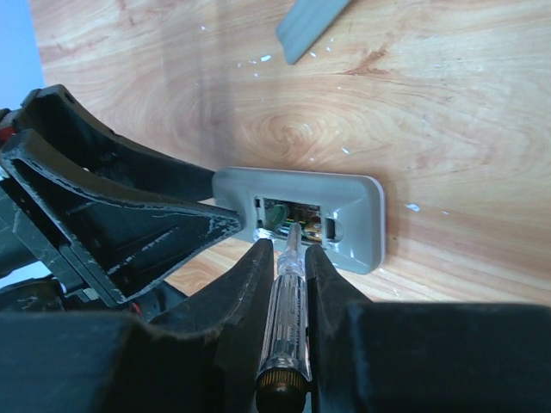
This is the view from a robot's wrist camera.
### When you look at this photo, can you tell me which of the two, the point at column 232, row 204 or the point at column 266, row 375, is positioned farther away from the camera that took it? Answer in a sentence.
The point at column 232, row 204 is further away.

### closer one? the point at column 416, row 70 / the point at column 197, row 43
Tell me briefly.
the point at column 416, row 70

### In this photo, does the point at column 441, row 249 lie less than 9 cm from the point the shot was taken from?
nope

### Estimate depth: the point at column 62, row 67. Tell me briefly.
Looks like 51.5 cm.

